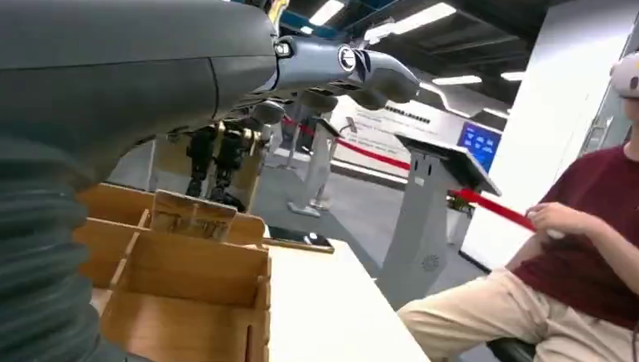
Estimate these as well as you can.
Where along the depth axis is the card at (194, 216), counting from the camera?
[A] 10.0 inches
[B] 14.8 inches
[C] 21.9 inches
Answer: [A]
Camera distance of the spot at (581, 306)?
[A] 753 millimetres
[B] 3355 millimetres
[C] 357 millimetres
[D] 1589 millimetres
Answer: [A]
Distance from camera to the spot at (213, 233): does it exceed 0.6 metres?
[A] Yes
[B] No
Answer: [B]
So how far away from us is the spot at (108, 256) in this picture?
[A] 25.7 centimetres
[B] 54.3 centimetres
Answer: [A]
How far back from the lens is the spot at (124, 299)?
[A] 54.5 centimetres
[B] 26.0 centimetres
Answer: [B]
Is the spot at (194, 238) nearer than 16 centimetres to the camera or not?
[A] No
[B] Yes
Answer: [A]
